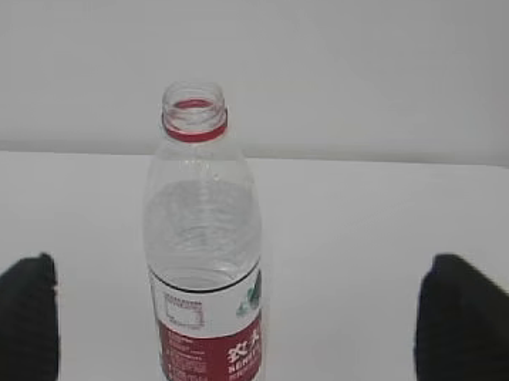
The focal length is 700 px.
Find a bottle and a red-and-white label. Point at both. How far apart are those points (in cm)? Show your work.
Bottle: at (202, 216), depth: about 33.4 cm
Red-and-white label: at (209, 330), depth: about 36.8 cm
Difference in the image plane: about 6.4 cm
Depth difference = 36.8 - 33.4 = 3.4 cm
Total distance = sqrt(difference in the image plane^2 + depth difference^2) = sqrt(6.4^2 + 3.4^2) = 7.2 cm
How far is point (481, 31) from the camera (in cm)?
56.0
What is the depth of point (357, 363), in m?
0.46
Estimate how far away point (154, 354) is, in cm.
47.0
